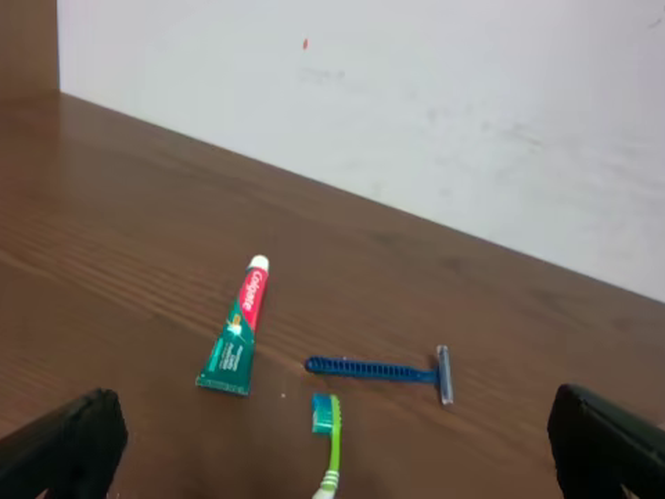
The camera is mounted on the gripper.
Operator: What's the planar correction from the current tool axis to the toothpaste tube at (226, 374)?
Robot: 6.5cm to the left, 13.2cm down.
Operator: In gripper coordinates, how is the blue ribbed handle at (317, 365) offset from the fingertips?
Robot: 0.6cm to the left, 14.9cm down, 19.0cm forward.
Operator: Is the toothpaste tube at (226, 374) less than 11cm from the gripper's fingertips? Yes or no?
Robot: No.
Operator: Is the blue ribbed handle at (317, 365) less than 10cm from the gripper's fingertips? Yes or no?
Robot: No.
